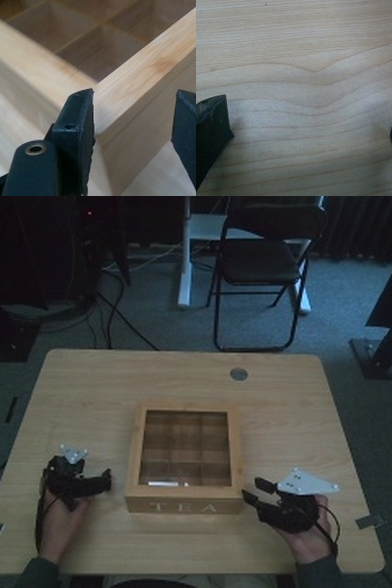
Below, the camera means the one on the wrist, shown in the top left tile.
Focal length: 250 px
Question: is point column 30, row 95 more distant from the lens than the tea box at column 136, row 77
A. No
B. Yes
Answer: B.

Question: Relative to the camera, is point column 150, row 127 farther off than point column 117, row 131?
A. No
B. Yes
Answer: B.

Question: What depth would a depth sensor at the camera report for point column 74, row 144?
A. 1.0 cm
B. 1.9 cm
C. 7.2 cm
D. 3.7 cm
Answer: C.

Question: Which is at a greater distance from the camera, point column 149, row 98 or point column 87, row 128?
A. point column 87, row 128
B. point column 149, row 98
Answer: B.

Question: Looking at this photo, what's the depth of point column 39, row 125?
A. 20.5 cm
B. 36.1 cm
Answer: A.

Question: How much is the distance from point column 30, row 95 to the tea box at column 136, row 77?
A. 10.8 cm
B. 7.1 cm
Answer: B.

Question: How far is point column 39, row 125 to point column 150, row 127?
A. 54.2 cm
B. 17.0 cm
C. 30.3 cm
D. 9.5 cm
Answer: D.

